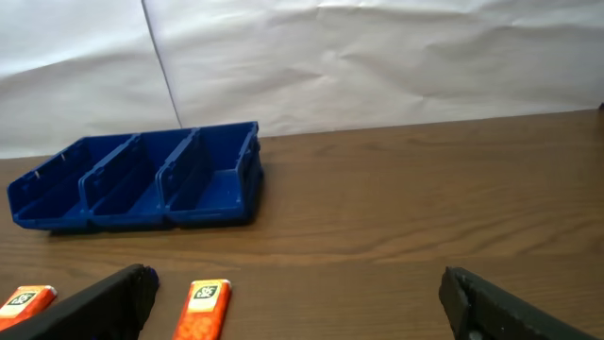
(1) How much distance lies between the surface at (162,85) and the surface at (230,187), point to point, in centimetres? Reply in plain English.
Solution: Measured point to point, the surface at (162,85) and the surface at (230,187) are 26.4 cm apart.
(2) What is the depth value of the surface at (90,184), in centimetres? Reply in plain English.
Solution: The camera sees the surface at (90,184) at a depth of 38.2 cm.
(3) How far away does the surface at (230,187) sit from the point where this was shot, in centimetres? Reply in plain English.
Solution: Measured from the camera, the surface at (230,187) is 46.9 cm away.
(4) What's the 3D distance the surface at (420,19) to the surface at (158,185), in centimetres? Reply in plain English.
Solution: The Euclidean distance from the surface at (420,19) to the surface at (158,185) measures 48.0 cm.
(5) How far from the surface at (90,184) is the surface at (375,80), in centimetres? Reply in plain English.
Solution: Measured point to point, the surface at (375,80) and the surface at (90,184) are 47.3 cm apart.
